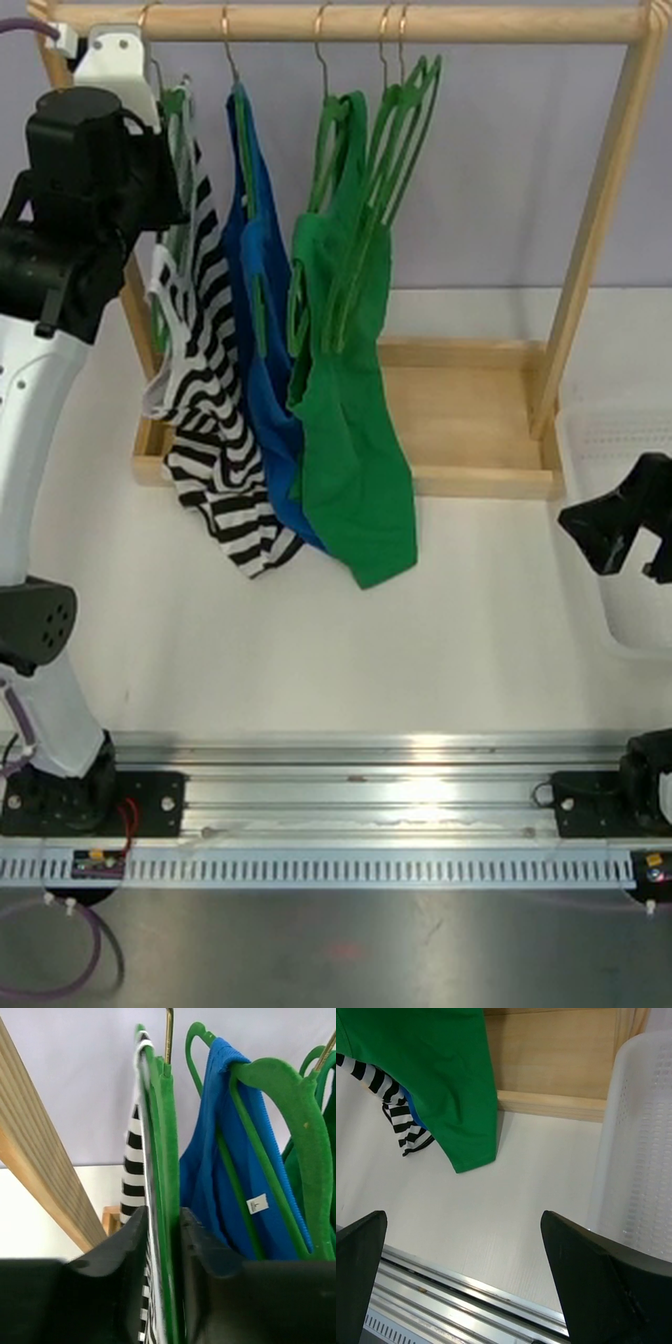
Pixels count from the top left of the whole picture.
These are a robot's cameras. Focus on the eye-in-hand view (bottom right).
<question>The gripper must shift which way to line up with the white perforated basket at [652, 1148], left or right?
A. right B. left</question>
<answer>A</answer>
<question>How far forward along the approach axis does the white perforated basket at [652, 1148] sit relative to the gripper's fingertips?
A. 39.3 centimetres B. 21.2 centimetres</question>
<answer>B</answer>
